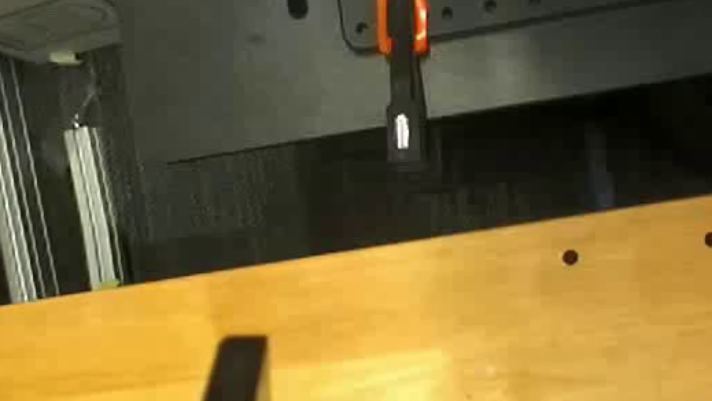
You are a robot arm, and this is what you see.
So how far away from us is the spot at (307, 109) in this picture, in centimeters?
around 62.8 cm

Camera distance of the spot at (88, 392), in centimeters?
around 66.0 cm

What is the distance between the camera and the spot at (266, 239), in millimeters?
around 1428 mm

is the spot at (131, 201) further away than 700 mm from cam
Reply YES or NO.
YES

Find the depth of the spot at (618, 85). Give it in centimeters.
around 58.7 cm

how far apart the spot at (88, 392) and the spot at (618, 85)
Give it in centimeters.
around 38.8 cm

